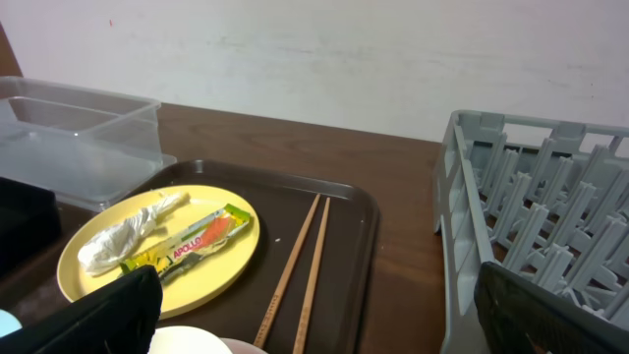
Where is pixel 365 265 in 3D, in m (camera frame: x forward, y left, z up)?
(0.314, -0.053, -0.089)

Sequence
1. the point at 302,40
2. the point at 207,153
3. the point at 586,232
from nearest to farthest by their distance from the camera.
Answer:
the point at 586,232, the point at 207,153, the point at 302,40

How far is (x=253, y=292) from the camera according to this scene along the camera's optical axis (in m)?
0.29

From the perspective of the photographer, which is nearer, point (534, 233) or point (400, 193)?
point (534, 233)

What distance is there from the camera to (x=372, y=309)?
11.01 inches

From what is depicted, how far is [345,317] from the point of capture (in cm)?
26.9

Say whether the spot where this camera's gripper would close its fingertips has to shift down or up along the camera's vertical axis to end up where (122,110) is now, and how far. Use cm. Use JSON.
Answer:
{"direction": "up", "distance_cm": 13.0}

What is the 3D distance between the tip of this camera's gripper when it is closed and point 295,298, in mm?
204

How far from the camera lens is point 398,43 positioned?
531 millimetres

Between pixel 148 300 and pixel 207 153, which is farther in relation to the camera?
pixel 207 153

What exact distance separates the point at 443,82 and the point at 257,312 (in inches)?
18.42

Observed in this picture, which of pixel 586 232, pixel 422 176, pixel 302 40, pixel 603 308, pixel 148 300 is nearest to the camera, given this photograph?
pixel 148 300

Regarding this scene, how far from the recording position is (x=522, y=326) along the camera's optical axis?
2.98 inches

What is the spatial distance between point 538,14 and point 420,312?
18.19 inches

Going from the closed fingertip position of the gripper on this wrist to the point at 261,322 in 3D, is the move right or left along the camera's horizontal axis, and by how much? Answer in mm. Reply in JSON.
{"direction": "left", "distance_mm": 41}

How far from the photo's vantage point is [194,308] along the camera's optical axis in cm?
26.4

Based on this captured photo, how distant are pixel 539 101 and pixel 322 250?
440 mm

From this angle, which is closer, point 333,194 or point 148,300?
point 148,300

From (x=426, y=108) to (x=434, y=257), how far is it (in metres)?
0.32

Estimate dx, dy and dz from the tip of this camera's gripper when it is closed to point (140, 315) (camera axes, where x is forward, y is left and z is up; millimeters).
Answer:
(-9, 46, -3)

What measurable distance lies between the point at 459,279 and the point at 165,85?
2.291 feet

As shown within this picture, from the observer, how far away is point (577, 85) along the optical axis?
1.585 feet

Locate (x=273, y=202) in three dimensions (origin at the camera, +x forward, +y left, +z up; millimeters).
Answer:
(408, 48, -34)

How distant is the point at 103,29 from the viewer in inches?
27.20

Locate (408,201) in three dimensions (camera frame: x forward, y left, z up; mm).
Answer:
(424, -129, -34)

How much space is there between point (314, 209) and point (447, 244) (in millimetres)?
159

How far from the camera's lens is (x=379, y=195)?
433 mm
